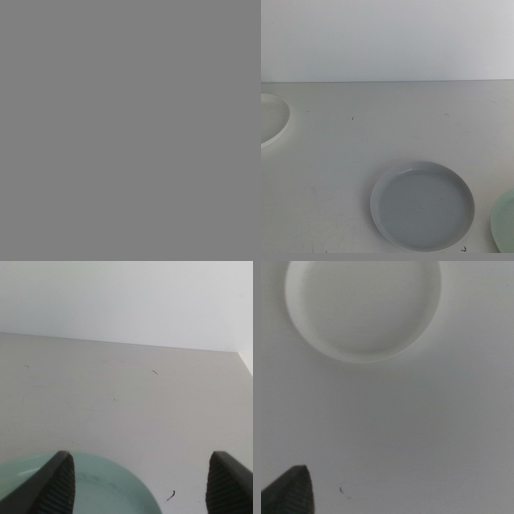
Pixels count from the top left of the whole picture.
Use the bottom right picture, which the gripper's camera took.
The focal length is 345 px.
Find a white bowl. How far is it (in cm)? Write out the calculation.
Location: (363, 307)
Edges: (288, 312), (435, 312)
Span in the image = 435 - 288 = 147 px
Physical span ≈ 17.6 cm
Distance = focal length × physical span / span in the image = 345 × 17.6 / 147 = 41.3 cm
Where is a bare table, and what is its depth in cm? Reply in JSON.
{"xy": [472, 413], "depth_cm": 37.8}
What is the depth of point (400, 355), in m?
0.40
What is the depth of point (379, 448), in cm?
38.7
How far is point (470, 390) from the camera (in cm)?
38.2
